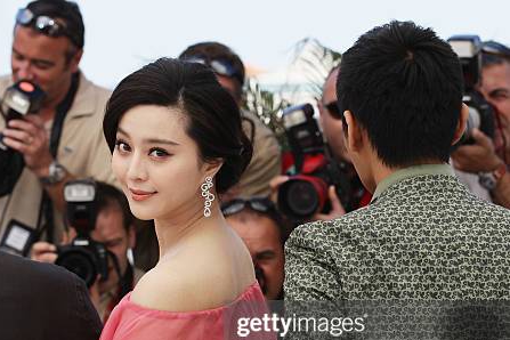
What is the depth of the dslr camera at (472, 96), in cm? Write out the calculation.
Edges: (456, 35), (470, 143)
True span: about 34.8 cm
Apparent span = sqrt((470 - 456)^2 + (143 - 35)^2) = 109 px
Focal length: about 1920 px
Distance from the camera = focal length * true span / apparent span = 1920 * 34.8 / 109 = 613.0 cm
